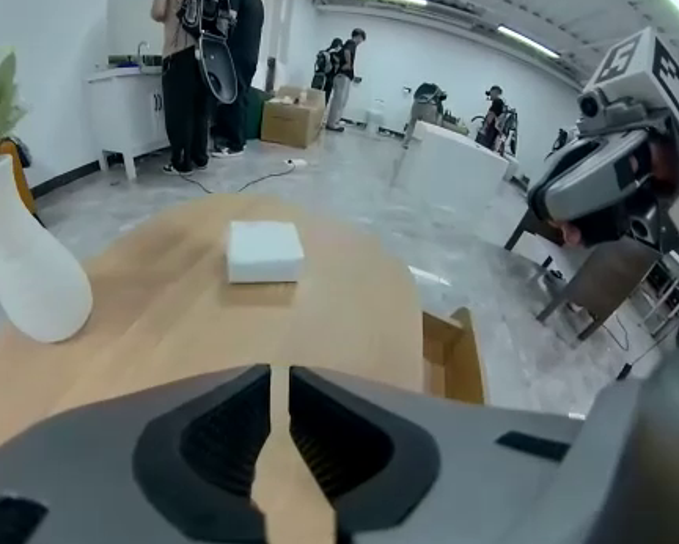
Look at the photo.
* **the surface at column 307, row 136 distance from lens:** 96 inches
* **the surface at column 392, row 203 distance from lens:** 73 inches
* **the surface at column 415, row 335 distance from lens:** 13 inches
